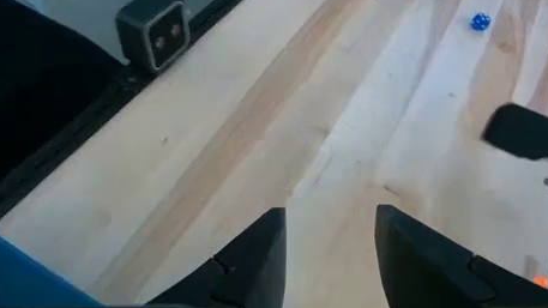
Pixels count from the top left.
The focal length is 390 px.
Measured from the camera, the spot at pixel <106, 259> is 0.243 m away.
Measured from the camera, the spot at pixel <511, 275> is 0.063 m away.
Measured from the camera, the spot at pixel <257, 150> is 0.298 m away.
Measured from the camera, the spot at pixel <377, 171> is 0.302 m away.
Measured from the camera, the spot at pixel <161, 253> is 0.249 m away.
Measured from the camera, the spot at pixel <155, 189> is 0.271 m away.
